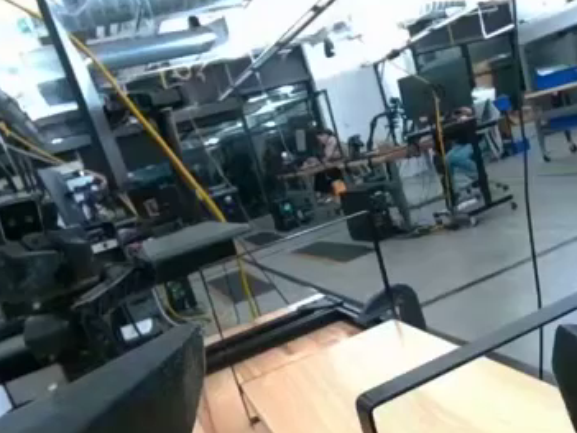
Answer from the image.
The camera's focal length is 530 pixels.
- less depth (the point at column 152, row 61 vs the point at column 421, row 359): The point at column 421, row 359
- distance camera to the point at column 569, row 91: 488 cm
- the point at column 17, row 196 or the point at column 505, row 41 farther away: The point at column 505, row 41
